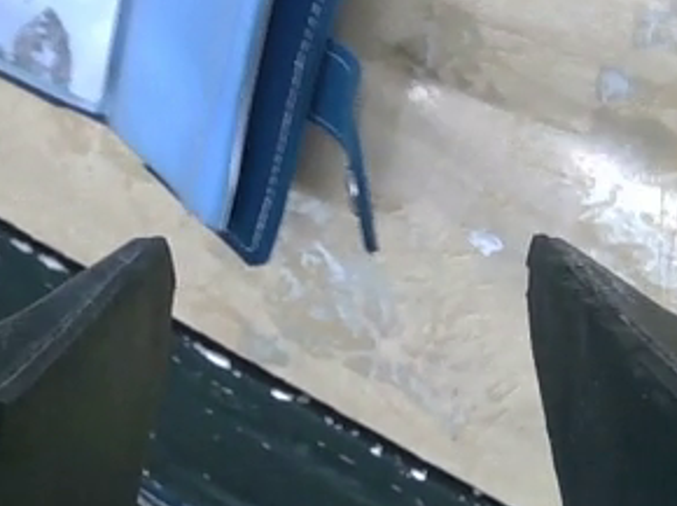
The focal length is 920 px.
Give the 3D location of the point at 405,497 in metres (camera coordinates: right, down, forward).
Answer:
(0.020, 0.071, 0.277)

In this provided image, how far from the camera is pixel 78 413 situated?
10.6 cm

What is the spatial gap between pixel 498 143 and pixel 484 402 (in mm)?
74

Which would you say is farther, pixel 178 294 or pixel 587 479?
pixel 178 294

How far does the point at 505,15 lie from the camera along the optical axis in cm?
21.9

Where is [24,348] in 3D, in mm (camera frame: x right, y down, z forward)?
(-33, 10, 99)

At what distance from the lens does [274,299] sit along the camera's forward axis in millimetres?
279

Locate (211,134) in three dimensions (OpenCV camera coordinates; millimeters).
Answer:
(-32, -30, 228)

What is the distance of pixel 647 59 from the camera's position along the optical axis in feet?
0.685

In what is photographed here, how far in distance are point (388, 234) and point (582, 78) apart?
0.069m

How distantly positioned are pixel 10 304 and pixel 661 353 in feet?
0.895

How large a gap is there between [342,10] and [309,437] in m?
0.129

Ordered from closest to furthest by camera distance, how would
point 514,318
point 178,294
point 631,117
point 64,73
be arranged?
point 631,117
point 514,318
point 64,73
point 178,294

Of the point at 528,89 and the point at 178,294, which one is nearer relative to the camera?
the point at 528,89

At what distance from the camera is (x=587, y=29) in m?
0.212

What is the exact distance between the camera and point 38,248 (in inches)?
12.38

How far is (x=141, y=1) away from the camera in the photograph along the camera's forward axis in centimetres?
25.0

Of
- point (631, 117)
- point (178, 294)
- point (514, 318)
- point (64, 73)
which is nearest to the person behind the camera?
point (631, 117)

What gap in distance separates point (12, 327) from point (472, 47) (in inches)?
5.95

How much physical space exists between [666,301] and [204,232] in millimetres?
135

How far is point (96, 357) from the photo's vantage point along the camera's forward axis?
0.113 m

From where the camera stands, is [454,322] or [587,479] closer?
[587,479]

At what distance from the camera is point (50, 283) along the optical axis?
31.3cm
